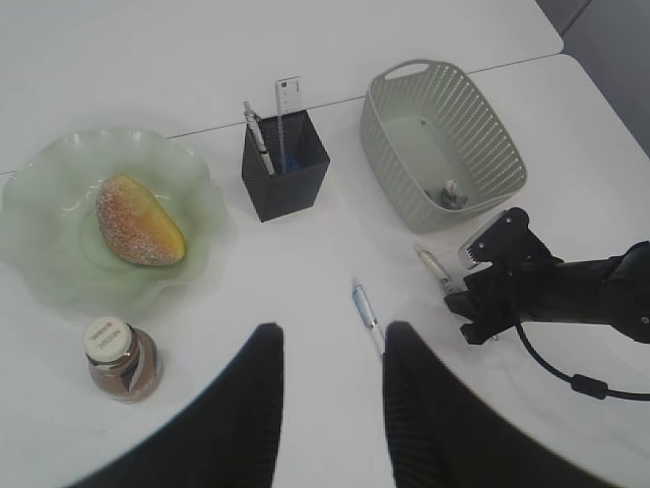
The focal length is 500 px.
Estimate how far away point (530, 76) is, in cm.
84.6
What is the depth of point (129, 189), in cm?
53.6
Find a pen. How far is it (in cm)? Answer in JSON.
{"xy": [360, 297], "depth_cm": 59.7}
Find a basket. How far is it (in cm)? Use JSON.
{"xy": [432, 131], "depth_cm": 74.4}
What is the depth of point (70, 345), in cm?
51.8
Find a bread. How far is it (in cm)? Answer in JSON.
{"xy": [138, 231], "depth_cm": 51.6}
